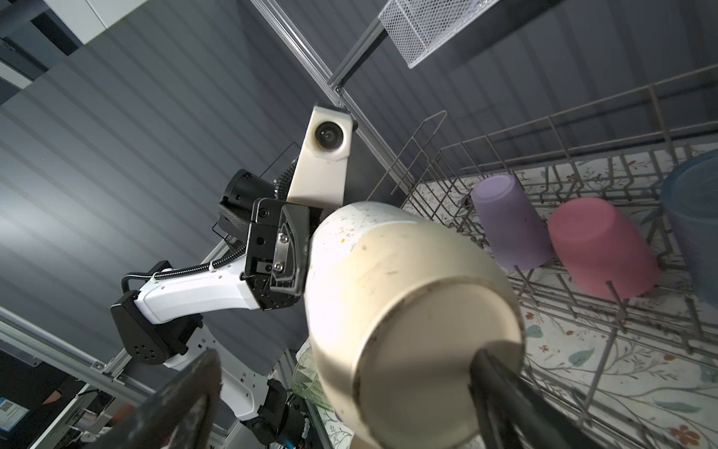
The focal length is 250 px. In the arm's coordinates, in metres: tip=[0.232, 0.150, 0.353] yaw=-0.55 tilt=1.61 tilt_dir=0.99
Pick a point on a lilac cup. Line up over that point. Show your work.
Lilac cup: pixel (517, 232)
Where the gripper would land: (343, 362)
Error right in the picture ≈ 0.137 m
Error up in the picture ≈ 0.255 m
Picture right, in the arm's axes = (cos(yaw), sin(yaw)) = (cos(-0.55), sin(-0.55)) = (0.853, -0.523)
Picture up, in the arm's axes = (-sin(yaw), cos(yaw)) = (0.523, 0.853)
Move = error right × picture right + error up × picture up = 0.137 × (0.853, -0.523) + 0.255 × (0.523, 0.853) = (0.250, 0.146) m
Goal = tip + move = (0.232, 0.150) + (0.250, 0.146) = (0.482, 0.296) m
Distance to move = √(0.250² + 0.146²) = 0.290 m
Lined up already (within 0.02 m)? 0.290 ≥ 0.02, so no
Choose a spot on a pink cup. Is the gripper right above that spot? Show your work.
Pink cup: pixel (602, 248)
Where the gripper would land: (343, 362)
Error right in the picture ≈ 0.172 m
Error up in the picture ≈ 0.158 m
Picture right, in the arm's axes = (cos(yaw), sin(yaw)) = (cos(-0.55), sin(-0.55)) = (0.853, -0.523)
Picture up, in the arm's axes = (-sin(yaw), cos(yaw)) = (0.523, 0.853)
Move = error right × picture right + error up × picture up = 0.172 × (0.853, -0.523) + 0.158 × (0.523, 0.853) = (0.229, 0.045) m
Goal = tip + move = (0.232, 0.150) + (0.229, 0.045) = (0.461, 0.195) m
Distance to move = √(0.229² + 0.045²) = 0.233 m
Lined up (within 0.02 m)? 0.233 ≥ 0.02, so no
